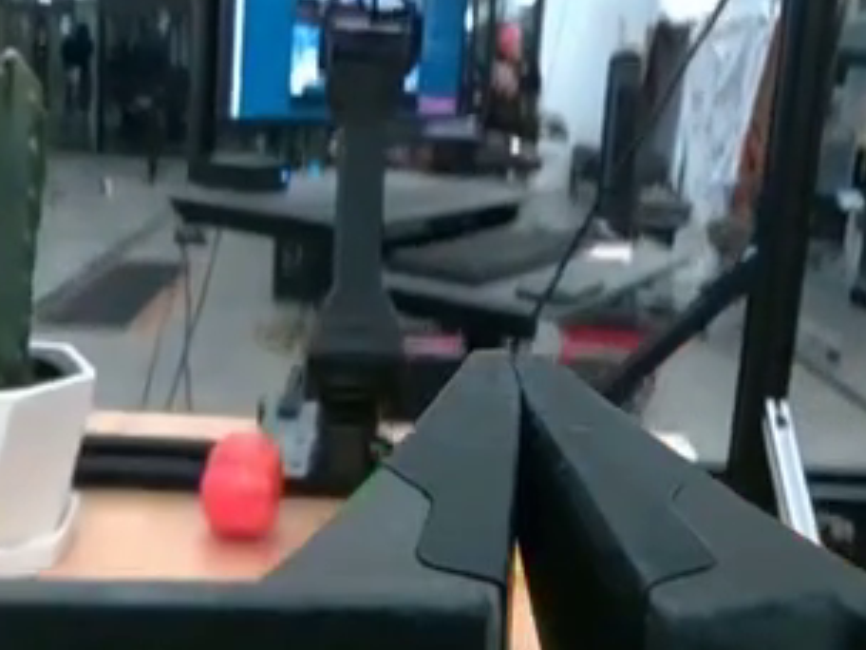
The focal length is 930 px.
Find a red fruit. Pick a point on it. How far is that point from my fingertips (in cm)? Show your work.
Where the fingertips would meet: at (508, 409), depth ≈ 11.0 cm
Red fruit: at (240, 480), depth ≈ 68.8 cm
Forward = object depth - fingertip depth = 68.8 - 11.0 = 57.8 cm
Right of the fingertips ≈ -14.6 cm
Down from the fingertips ≈ 15.4 cm
Distance = sqrt(forward^2 + right^2 + down^2) = sqrt(57.8^2 + (-14.6)^2 + 15.4^2) = 61.6 cm
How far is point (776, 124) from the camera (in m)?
0.770
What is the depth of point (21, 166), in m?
0.615
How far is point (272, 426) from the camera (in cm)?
88.4
